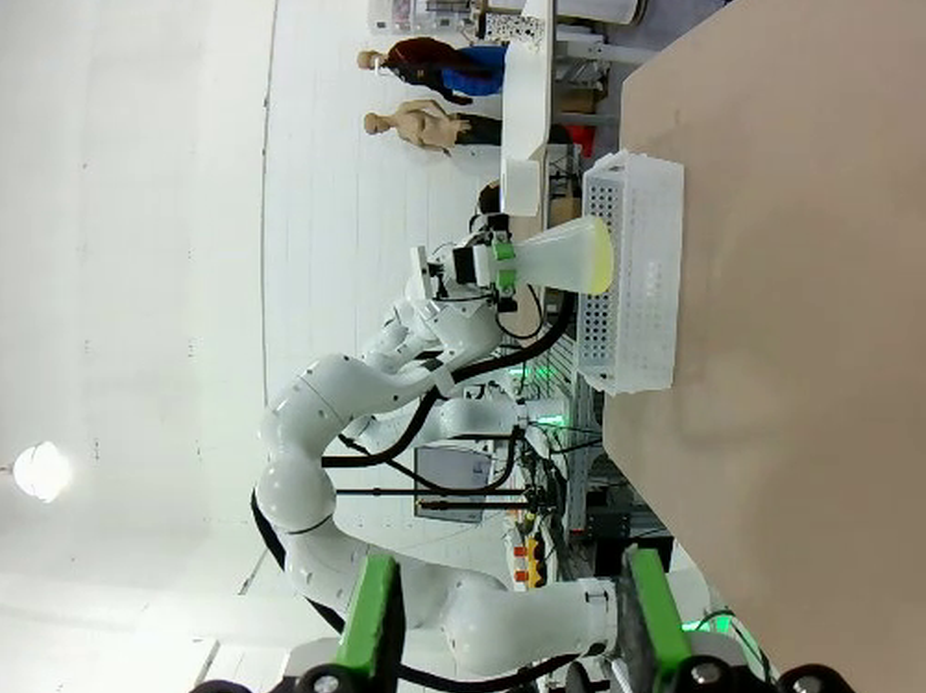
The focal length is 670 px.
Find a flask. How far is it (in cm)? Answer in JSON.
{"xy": [562, 257], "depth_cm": 82.4}
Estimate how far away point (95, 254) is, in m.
3.628
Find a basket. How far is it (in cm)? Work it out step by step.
Pixel: (636, 276)
Opposite edges: (625, 393), (635, 153)
Span in pixels = sqrt((635 - 625)^2 + (393 - 153)^2) = 240 px
True span: about 28.1 cm
Depth = focal length * true span / span in pixels = 670 * 28.1 / 240 = 78.4 cm
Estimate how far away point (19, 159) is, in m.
3.360
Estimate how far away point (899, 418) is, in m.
0.370
